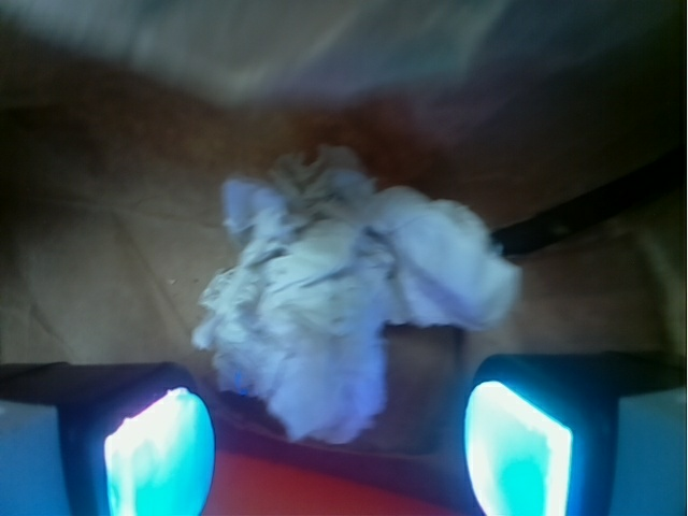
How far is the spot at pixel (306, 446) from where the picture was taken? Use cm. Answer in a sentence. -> The range from the camera to the spot at pixel (306, 446) is 9.1 cm.
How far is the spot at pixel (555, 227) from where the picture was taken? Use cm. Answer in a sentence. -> The range from the camera to the spot at pixel (555, 227) is 7.4 cm.
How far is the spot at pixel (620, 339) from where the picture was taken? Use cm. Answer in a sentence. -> The range from the camera to the spot at pixel (620, 339) is 6.8 cm.
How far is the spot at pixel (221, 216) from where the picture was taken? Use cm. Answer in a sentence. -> The range from the camera to the spot at pixel (221, 216) is 10.6 cm.
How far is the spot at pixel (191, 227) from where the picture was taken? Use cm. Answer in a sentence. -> The range from the camera to the spot at pixel (191, 227) is 10.4 cm.
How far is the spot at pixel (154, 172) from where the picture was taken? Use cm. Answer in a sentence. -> The range from the camera to the spot at pixel (154, 172) is 10.1 cm.
